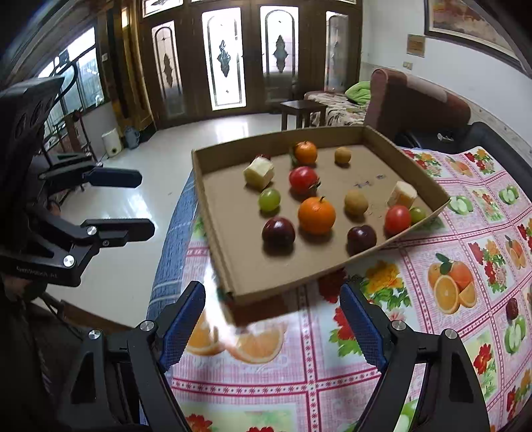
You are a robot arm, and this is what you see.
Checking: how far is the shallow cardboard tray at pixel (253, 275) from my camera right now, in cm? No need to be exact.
around 17cm

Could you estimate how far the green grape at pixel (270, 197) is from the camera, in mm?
around 209mm

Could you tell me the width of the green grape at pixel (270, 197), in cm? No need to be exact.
around 2cm

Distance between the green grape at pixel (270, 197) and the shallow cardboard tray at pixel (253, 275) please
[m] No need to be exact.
around 0.08m

